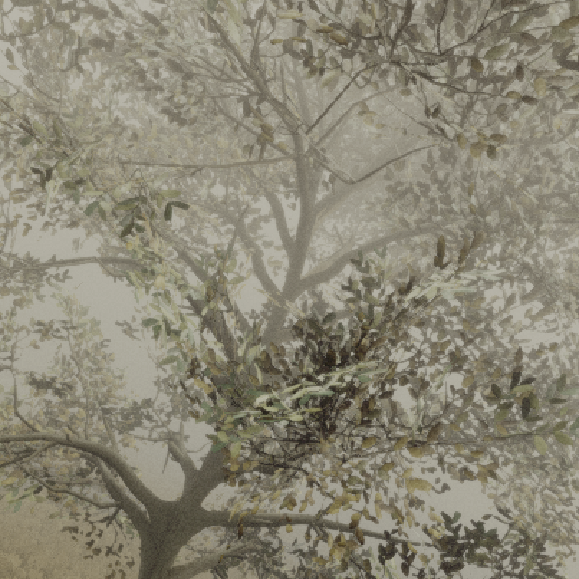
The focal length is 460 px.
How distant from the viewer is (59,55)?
589cm

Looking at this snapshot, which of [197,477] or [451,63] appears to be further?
[197,477]

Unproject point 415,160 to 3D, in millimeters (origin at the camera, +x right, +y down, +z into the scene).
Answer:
(3310, -3347, 12008)

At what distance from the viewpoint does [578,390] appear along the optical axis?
4403 millimetres

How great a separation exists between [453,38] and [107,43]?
4434mm

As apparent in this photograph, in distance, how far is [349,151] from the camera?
11.7 metres

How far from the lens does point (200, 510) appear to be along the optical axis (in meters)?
7.88

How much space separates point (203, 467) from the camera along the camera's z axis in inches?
331

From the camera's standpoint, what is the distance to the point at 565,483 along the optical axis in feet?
23.3

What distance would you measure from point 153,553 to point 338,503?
510cm

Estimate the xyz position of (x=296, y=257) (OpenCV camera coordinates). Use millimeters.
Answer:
(150, -588, 8769)

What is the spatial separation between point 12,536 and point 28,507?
157 inches

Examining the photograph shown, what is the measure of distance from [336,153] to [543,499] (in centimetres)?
801

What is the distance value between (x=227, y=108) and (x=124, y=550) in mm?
15452

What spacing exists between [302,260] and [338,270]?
2.51 feet

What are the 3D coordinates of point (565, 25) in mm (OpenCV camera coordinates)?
(1477, -1408, 2468)

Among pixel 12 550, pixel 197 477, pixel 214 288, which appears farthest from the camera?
pixel 12 550

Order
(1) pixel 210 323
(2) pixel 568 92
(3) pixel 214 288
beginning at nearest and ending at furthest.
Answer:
(2) pixel 568 92 → (3) pixel 214 288 → (1) pixel 210 323

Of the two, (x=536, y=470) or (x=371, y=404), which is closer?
(x=371, y=404)

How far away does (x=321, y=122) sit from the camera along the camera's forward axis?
32.5ft

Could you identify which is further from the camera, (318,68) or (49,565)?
(49,565)

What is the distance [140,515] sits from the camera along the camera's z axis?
8105mm
